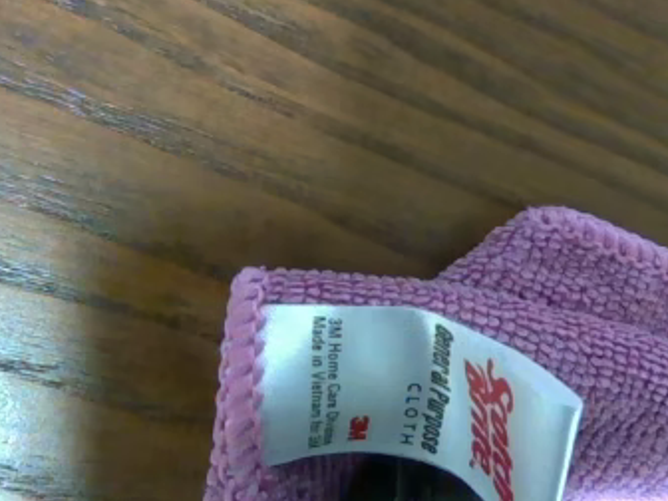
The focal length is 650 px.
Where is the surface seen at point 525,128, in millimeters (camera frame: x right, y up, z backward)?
(29, 19, -95)

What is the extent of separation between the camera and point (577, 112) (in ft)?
0.317

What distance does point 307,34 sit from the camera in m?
0.087

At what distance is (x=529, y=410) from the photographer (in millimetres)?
72

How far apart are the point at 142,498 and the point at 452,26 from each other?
0.079m

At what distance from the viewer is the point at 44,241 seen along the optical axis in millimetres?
84

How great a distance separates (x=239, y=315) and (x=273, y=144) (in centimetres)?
2.4

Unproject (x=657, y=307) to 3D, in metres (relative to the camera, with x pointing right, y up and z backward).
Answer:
(0.051, -0.009, -0.097)

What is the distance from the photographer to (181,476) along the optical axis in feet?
0.303

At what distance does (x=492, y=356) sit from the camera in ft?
0.247

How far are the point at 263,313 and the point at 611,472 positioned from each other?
5.6 centimetres

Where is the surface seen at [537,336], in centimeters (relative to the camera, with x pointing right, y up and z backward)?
(2.7, -1.2, -8.4)

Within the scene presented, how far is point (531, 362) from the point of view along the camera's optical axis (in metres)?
0.076

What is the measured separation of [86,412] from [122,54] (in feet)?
0.152

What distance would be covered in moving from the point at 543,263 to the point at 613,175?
0.021 meters

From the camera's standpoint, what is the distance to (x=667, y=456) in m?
0.090

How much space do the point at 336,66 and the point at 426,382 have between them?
4.4 centimetres

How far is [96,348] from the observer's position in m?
0.088
